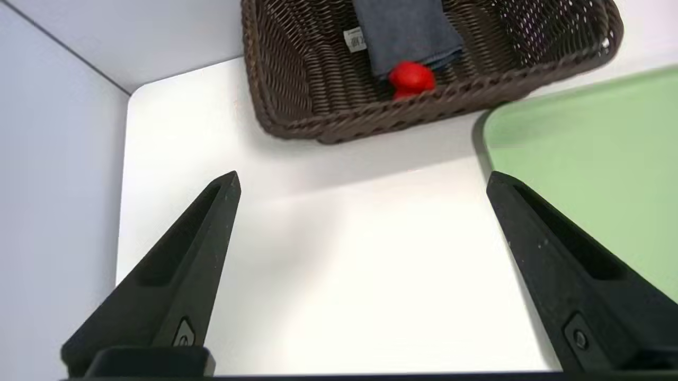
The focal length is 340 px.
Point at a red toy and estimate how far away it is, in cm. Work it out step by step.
Location: (411, 79)
Edges: (391, 83), (432, 72)
Apparent size = √((432 - 391)² + (83 - 72)²) = 42 px
Actual size ≈ 4.1 cm
Distance = focal length × actual size / apparent size = 340 × 4.1 / 42 = 33.2 cm
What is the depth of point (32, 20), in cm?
36.3
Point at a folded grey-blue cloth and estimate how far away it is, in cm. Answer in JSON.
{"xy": [404, 32], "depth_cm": 33.7}
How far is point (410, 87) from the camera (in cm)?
32.8
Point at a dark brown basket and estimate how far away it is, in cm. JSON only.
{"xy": [371, 114], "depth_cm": 27.8}
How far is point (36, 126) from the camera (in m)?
0.349
